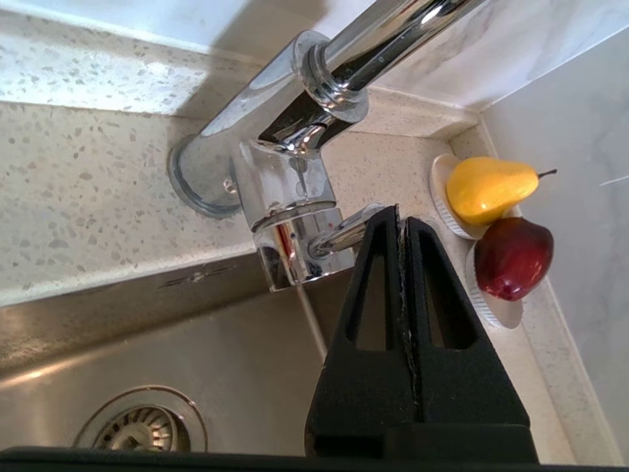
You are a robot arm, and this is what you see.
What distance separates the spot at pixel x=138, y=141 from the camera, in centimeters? Around 24.6 cm.
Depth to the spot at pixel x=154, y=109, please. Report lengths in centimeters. Depth: 25.3 cm.
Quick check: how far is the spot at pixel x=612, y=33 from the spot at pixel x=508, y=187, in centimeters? Roughly 18.6 cm.
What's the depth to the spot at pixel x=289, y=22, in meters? Its depth is about 0.236 m.
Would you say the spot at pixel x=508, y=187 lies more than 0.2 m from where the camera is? yep
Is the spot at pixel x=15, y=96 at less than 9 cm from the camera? nope
